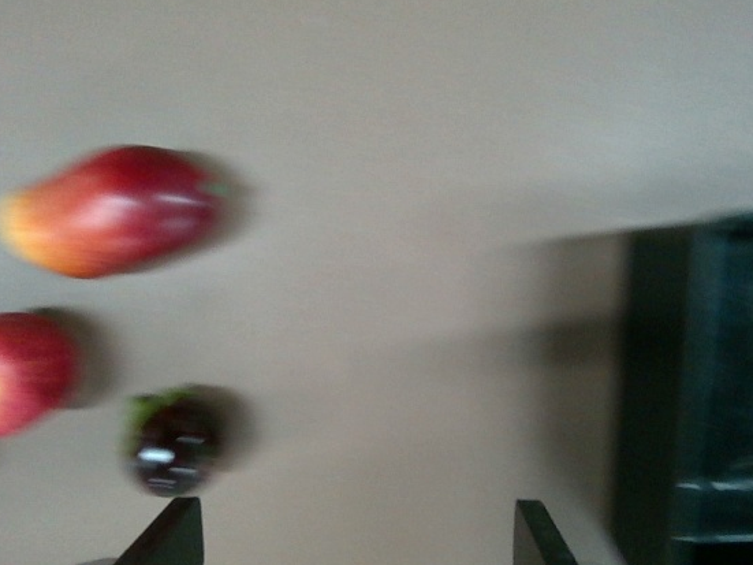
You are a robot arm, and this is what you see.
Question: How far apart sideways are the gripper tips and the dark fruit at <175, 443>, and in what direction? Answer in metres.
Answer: It comes to 0.116 m left.

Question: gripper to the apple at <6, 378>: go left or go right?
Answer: It's left for the apple at <6, 378>.

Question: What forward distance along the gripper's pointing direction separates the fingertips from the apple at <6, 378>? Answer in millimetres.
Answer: 127 mm more.

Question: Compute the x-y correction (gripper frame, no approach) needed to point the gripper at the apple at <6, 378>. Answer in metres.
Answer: Go 0.202 m left and 0.023 m up.

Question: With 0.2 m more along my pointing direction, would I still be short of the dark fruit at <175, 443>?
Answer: no

